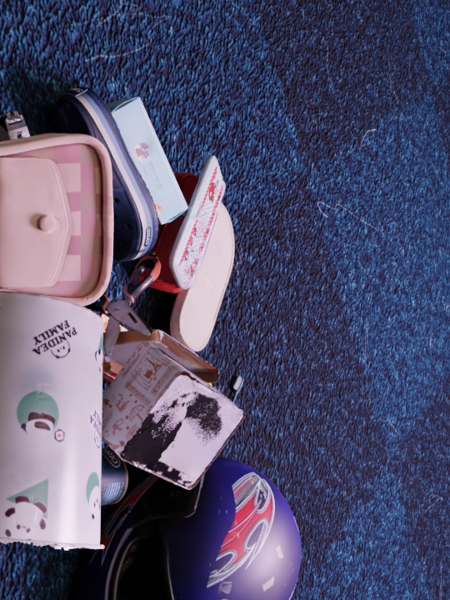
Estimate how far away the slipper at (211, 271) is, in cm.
120.1
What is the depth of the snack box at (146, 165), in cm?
106.0
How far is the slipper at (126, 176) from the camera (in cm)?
102.7
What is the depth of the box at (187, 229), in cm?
112.8
